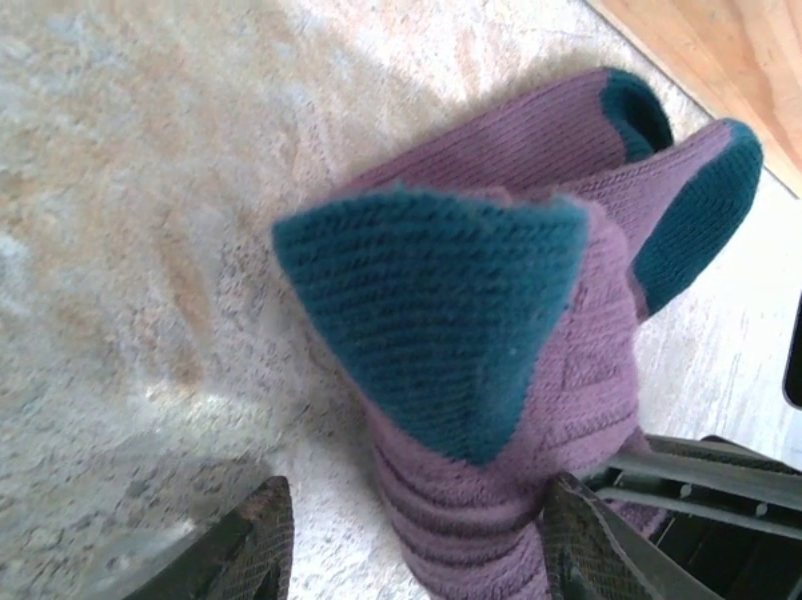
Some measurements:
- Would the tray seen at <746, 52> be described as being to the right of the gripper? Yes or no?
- Yes
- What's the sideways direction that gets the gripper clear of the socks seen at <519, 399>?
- Left
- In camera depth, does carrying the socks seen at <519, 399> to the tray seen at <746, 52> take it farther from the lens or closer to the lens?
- Farther
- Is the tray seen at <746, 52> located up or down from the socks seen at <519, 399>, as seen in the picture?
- Up
